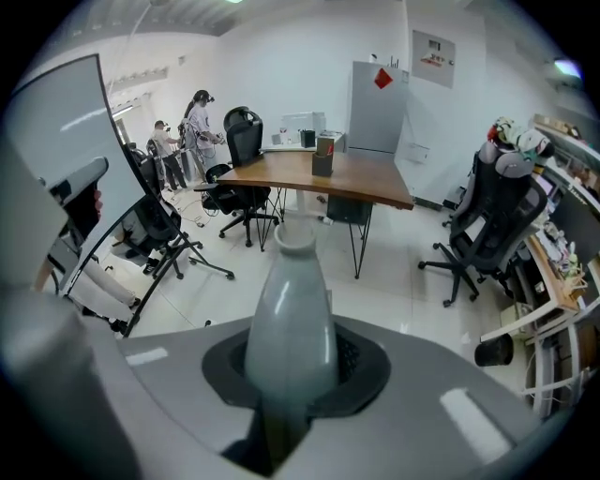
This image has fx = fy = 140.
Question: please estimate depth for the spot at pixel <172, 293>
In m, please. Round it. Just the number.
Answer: 0.99

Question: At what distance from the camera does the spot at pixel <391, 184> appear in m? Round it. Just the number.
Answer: 0.55

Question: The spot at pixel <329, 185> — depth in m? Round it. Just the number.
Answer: 0.55

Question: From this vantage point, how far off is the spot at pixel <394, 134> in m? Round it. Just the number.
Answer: 1.06

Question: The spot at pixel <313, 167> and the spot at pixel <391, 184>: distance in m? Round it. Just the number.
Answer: 0.36

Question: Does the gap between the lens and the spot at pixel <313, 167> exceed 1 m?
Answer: no

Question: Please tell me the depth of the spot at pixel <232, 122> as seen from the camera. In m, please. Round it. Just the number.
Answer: 0.70

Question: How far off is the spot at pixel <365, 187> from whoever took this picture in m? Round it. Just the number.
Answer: 0.53

